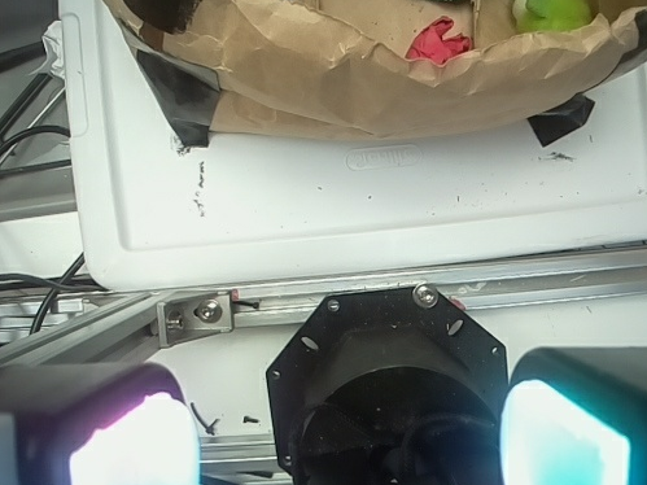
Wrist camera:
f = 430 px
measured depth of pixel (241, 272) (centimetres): 29.1
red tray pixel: Not in the image
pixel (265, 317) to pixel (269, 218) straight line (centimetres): 6.7
